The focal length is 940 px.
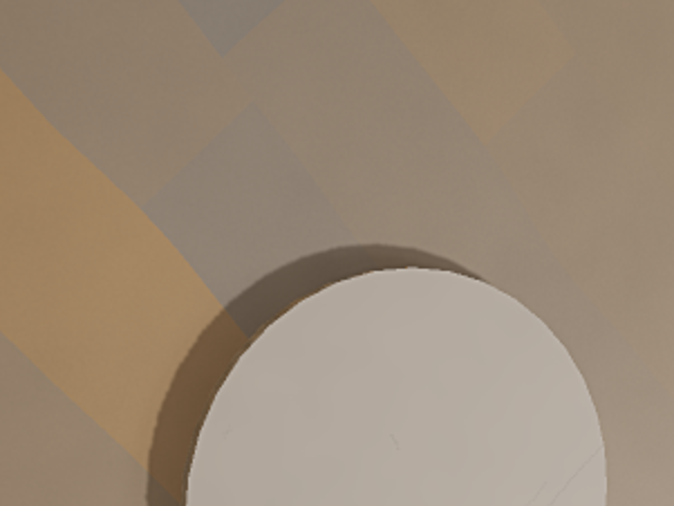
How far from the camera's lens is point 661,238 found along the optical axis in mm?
218

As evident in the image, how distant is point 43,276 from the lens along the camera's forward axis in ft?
0.53

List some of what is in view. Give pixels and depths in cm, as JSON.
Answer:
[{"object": "coaster", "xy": [392, 500], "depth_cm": 18.3}]

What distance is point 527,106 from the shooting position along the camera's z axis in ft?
0.67

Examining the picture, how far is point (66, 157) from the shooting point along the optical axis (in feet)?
0.54

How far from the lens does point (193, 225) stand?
17.3 centimetres

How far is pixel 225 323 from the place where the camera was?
0.574 feet

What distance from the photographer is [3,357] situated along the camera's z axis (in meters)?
0.16
